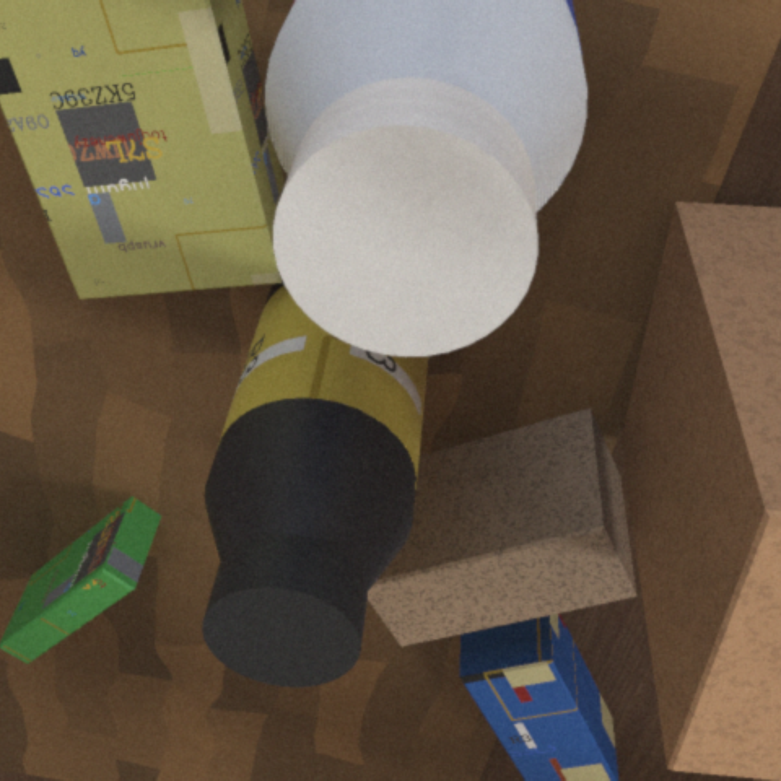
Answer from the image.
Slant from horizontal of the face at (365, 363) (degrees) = 90
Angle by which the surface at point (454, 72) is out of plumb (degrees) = 22
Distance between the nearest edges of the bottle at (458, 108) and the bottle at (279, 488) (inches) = 2.0
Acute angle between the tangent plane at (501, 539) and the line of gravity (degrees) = 0
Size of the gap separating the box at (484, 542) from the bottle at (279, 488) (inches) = 1.3
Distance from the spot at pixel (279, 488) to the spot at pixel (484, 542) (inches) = 3.4
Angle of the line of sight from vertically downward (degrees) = 39
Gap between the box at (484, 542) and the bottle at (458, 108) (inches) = 4.2
